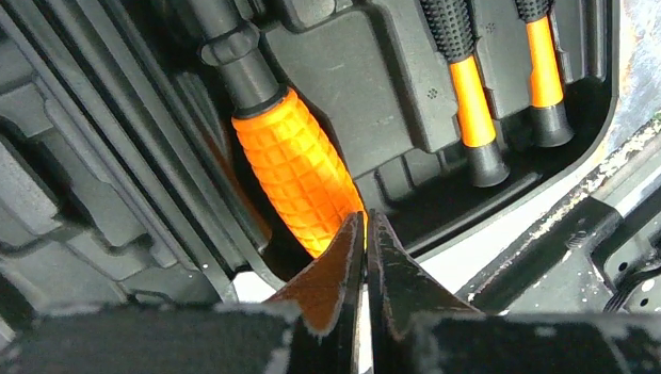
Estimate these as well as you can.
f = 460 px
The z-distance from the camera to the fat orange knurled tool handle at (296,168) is 13.6 cm.
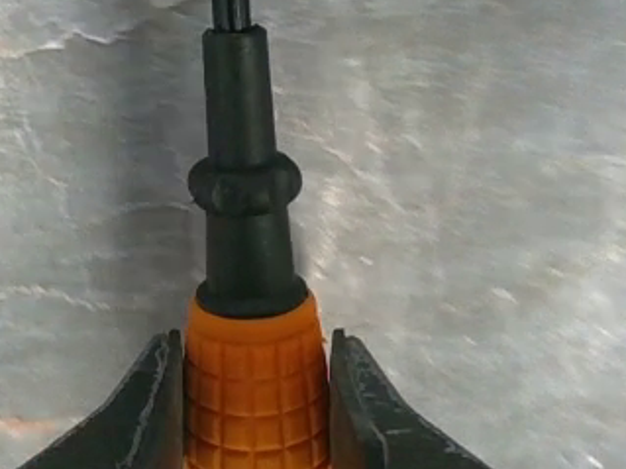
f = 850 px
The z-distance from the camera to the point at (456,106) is 16.0 cm.
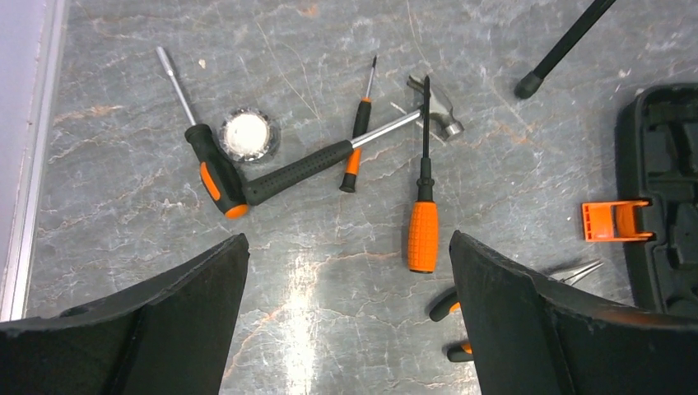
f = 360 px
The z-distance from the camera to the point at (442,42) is 37.0 cm.
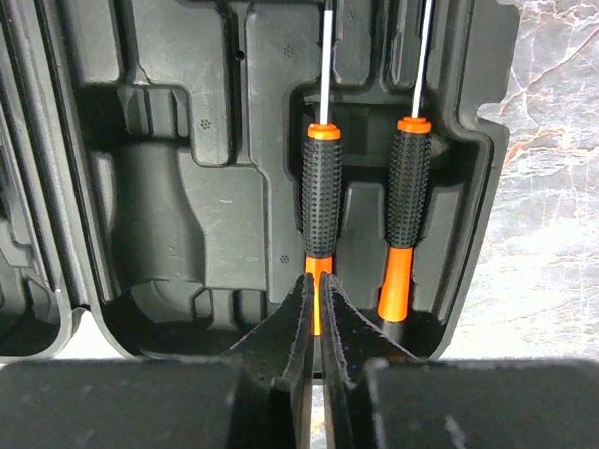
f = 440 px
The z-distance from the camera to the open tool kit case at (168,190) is 17.2 cm.
